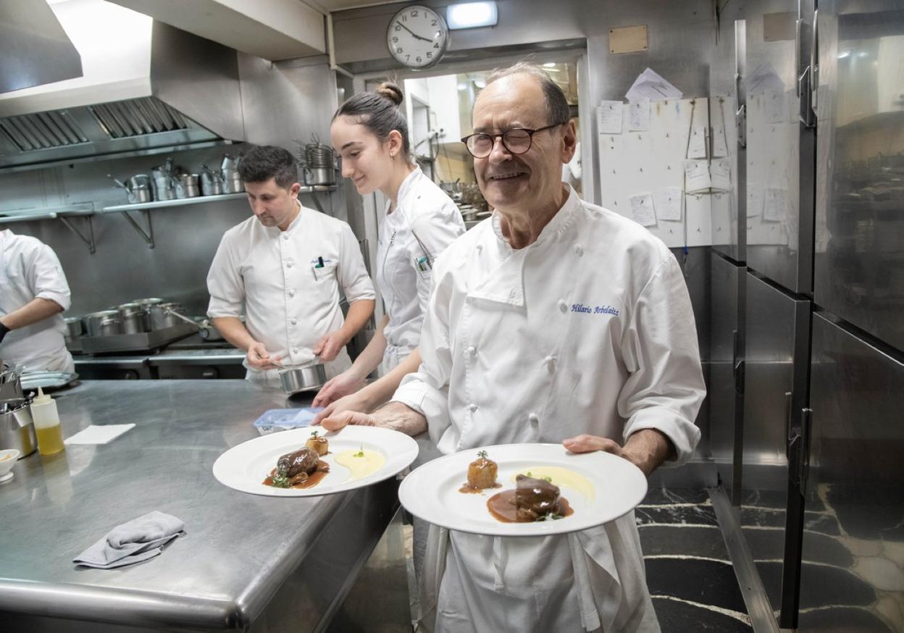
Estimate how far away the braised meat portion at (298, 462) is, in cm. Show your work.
Opposite edges: (275, 472), (319, 456)
True span ≈ 10.3 cm
Span in the image = √((319 - 275)² + (472 - 456)²) = 47 px
Focal length ≈ 660 px
Depth = focal length × true span / span in the image = 660 × 10.3 / 47 = 144.6 cm
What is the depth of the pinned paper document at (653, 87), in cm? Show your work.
Opposite edges: (625, 95), (682, 95)
True span ≈ 32.8 cm
Span in the image = 682 - 625 = 57 px
Depth = focal length × true span / span in the image = 660 × 32.8 / 57 = 379.8 cm
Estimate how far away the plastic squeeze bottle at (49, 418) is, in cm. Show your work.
Opposite edges: (40, 388), (53, 455)
True span ≈ 19.5 cm
Span in the image = √((53 - 40)² + (455 - 388)²) = 68 px
Depth = focal length × true span / span in the image = 660 × 19.5 / 68 = 189.3 cm
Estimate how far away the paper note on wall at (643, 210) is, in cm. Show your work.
Opposite edges: (640, 193), (645, 227)
True span ≈ 19.5 cm
Span in the image = √((645 - 640)² + (227 - 193)²) = 34 px
Depth = focal length × true span / span in the image = 660 × 19.5 / 34 = 378.5 cm
